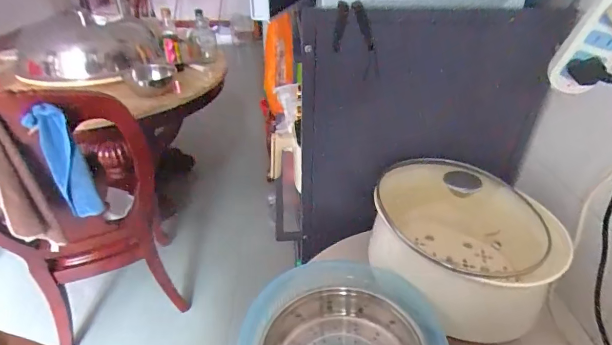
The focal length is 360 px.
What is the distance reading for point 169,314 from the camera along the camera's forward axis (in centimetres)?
160.5

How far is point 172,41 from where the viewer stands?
179.1 cm

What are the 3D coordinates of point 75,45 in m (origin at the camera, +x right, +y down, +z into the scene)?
(-1.017, -0.562, 1.613)

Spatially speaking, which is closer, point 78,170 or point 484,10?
point 484,10

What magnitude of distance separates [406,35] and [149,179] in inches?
57.82

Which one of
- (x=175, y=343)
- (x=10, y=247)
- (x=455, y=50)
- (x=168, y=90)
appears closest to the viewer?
(x=455, y=50)

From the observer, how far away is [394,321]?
554mm

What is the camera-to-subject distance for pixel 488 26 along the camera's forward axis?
597 millimetres

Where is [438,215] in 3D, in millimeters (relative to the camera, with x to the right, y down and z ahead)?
(231, 75, 637)

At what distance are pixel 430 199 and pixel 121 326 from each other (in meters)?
1.505

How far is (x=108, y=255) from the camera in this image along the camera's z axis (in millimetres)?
1268

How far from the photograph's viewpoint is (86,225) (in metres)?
1.102

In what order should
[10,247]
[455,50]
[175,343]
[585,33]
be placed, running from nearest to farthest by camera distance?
[585,33] < [455,50] < [10,247] < [175,343]

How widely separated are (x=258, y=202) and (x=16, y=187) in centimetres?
123.5

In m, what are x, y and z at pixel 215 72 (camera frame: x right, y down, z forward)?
(-0.438, -0.486, 1.767)

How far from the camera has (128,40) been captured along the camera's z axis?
5.326 feet

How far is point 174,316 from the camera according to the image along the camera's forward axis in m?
1.615

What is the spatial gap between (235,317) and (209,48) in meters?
1.521

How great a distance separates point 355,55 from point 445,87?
0.207 m

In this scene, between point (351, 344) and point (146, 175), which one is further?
point (146, 175)

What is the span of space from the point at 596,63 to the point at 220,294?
1927 millimetres

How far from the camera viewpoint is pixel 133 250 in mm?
1323
